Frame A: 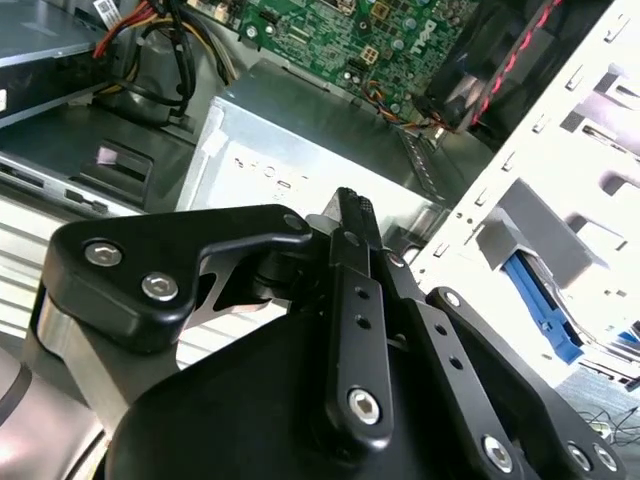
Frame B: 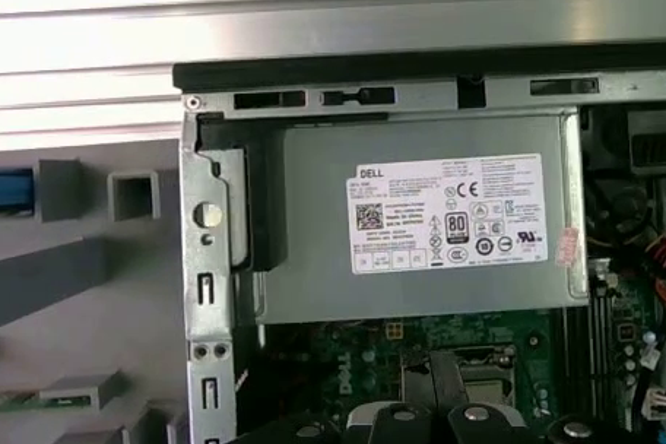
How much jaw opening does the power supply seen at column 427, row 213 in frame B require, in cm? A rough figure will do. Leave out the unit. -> 8
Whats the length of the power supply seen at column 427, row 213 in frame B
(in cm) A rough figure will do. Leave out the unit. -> 12
